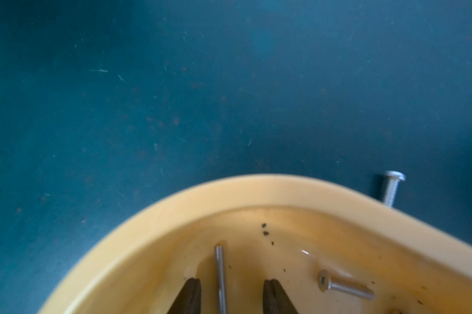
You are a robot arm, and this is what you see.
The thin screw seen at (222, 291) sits 0.3 cm from the gripper's fingertips.
